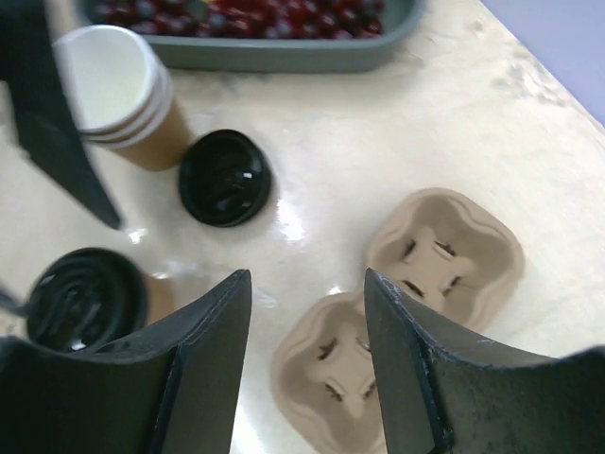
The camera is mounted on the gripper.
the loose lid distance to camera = 14.0 inches.
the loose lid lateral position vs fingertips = Left 3.1 inches.
